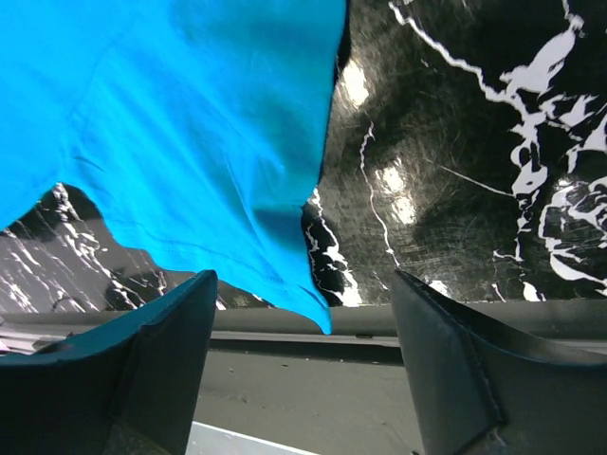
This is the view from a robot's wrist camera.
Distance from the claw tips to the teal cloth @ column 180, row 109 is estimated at 9.6 cm.
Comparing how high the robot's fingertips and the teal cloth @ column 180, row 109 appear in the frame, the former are lower.
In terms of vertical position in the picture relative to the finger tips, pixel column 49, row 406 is further down.
